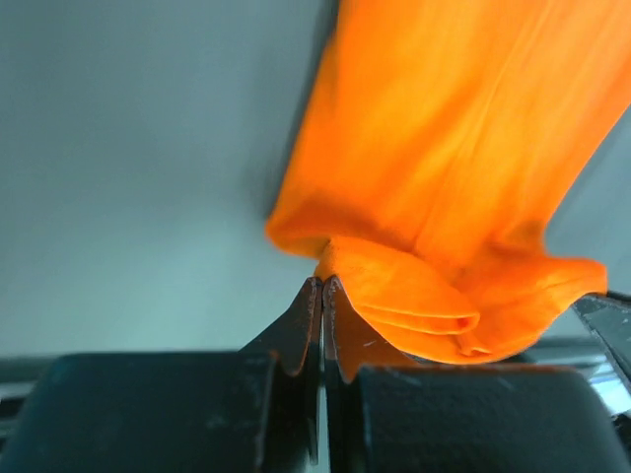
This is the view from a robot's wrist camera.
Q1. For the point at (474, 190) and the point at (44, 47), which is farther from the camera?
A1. The point at (474, 190).

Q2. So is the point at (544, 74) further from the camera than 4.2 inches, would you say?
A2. Yes.

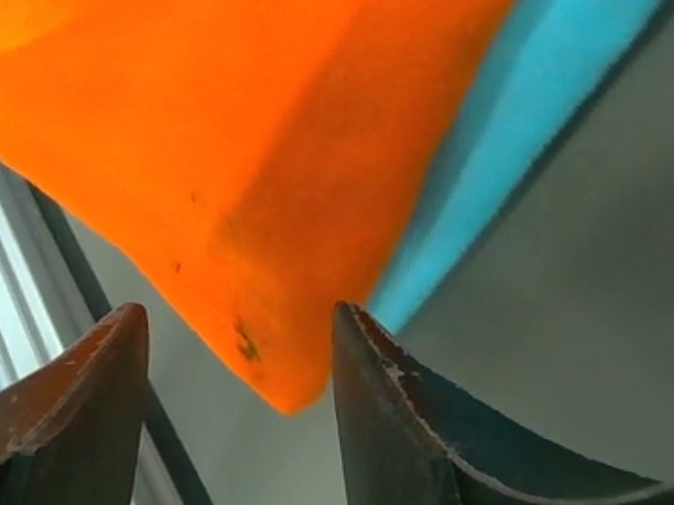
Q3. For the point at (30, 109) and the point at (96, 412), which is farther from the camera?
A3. The point at (30, 109).

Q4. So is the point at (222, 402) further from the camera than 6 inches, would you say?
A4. Yes.

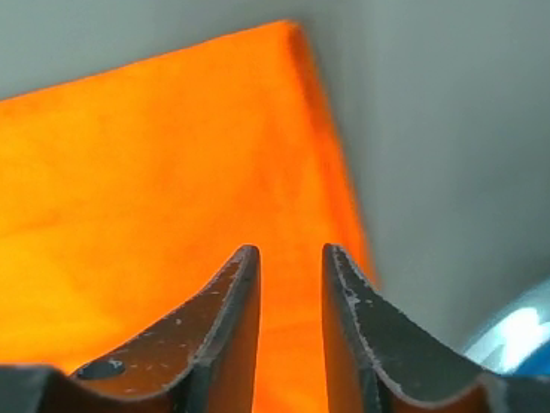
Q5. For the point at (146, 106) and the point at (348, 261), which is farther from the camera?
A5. The point at (146, 106).

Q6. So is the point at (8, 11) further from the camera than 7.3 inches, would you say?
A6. Yes.

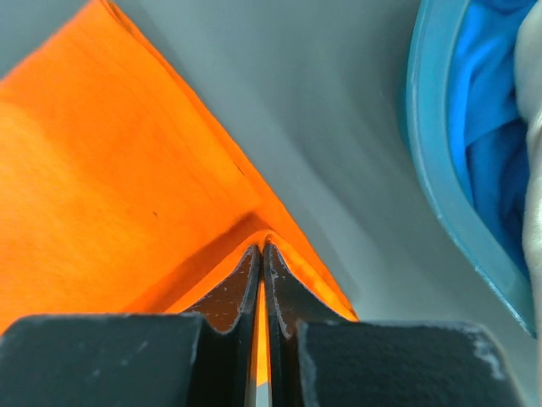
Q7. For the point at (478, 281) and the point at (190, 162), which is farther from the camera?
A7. The point at (478, 281).

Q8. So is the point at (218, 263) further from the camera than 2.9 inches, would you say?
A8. Yes.

